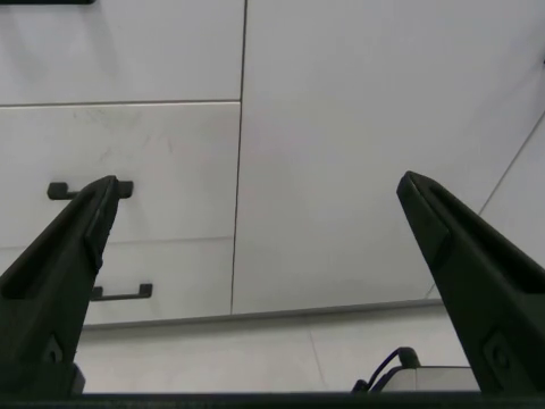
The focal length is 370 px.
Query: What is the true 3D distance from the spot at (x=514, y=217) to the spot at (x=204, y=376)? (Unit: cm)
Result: Around 61 cm, point to point.
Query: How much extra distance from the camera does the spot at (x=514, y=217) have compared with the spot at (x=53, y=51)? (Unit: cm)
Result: Depth difference is 30 cm.
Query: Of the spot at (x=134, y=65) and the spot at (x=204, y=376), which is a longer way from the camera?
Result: That's the spot at (x=204, y=376).
